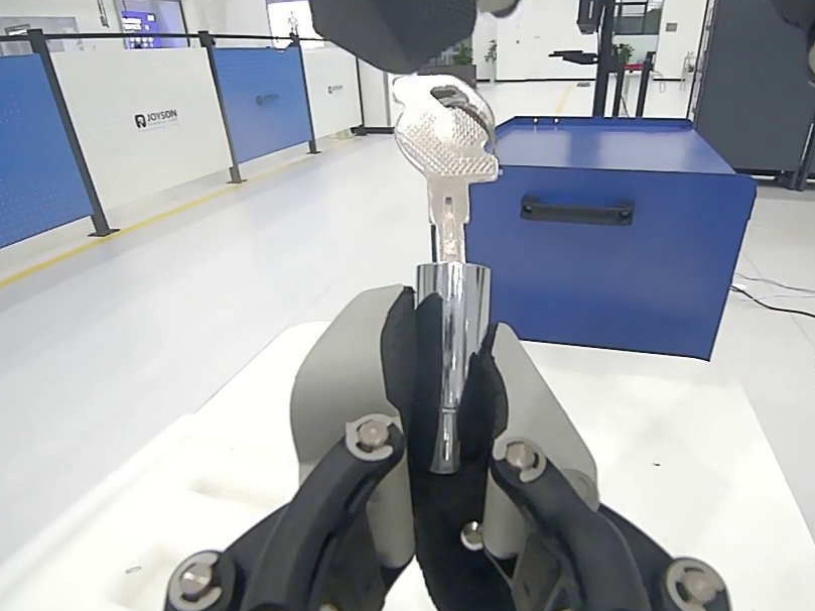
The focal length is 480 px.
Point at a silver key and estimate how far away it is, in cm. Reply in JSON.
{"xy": [446, 120], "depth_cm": 12.1}
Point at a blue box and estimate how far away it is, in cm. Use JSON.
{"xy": [607, 231], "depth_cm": 61.5}
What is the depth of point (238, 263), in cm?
257.5
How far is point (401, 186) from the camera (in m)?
3.916
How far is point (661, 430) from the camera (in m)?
0.495
